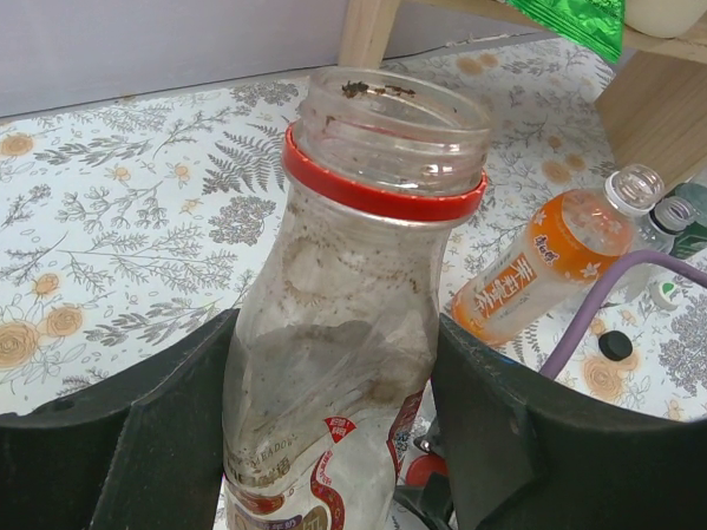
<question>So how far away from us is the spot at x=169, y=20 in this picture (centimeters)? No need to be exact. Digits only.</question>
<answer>48</answer>
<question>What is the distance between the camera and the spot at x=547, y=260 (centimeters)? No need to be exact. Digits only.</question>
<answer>32</answer>
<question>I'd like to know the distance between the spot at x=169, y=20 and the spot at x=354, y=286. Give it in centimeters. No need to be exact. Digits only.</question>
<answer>51</answer>
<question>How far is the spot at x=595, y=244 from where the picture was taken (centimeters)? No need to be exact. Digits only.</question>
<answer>30</answer>
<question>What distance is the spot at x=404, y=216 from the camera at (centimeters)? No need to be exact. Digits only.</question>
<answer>8</answer>
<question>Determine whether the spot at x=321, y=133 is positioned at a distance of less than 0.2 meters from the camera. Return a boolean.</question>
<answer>True</answer>
